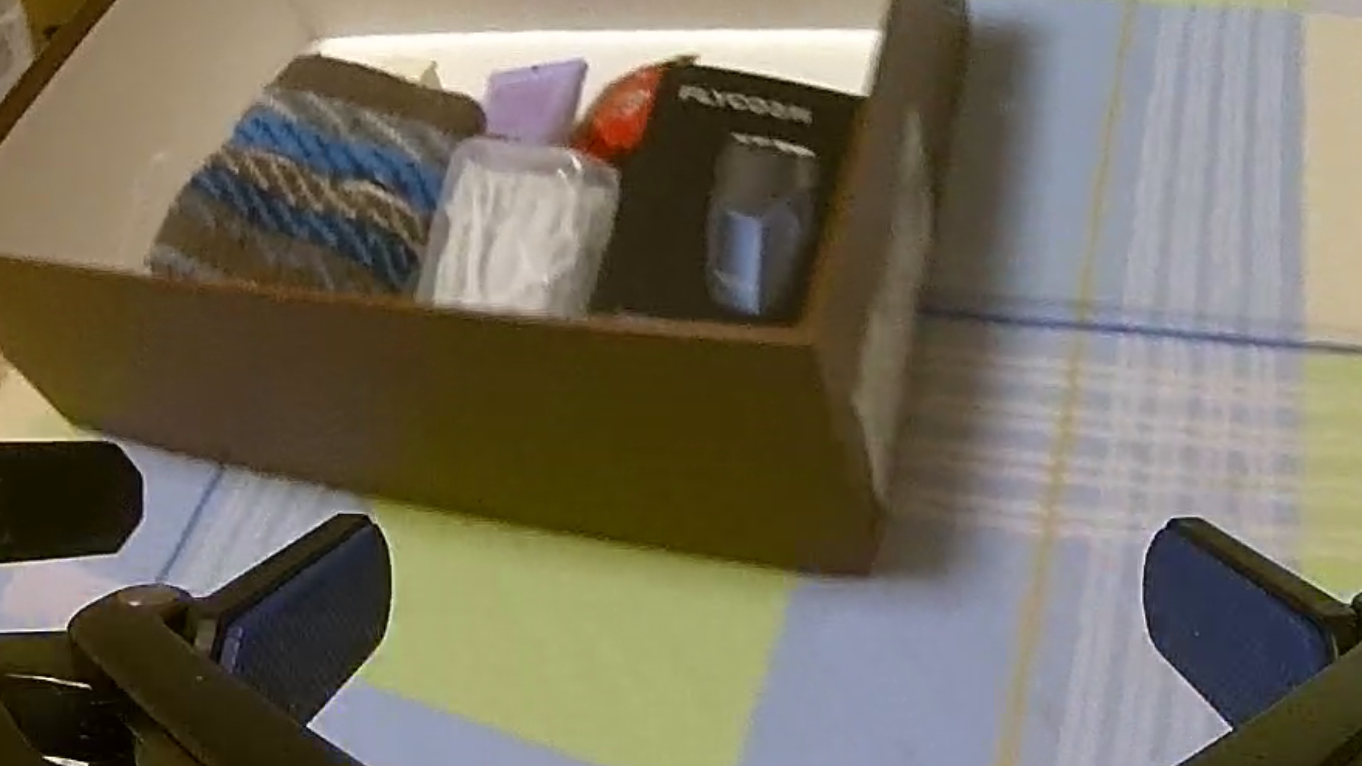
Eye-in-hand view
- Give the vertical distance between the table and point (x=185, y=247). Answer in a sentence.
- Point (x=185, y=247) is 8.1 centimetres above the table.
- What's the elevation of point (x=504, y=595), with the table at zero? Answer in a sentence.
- Measured up from the table, point (x=504, y=595) is at 0.0 centimetres.
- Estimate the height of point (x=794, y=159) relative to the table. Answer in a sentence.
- Relative to the table, the height of point (x=794, y=159) is 4.9 centimetres.
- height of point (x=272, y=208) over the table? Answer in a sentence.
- Point (x=272, y=208) is 6.9 centimetres above the table.
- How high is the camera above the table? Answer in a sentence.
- The lens's height over the table is 30.1 centimetres.
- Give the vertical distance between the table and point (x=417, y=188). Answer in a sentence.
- Relative to the table, the height of point (x=417, y=188) is 4.9 centimetres.
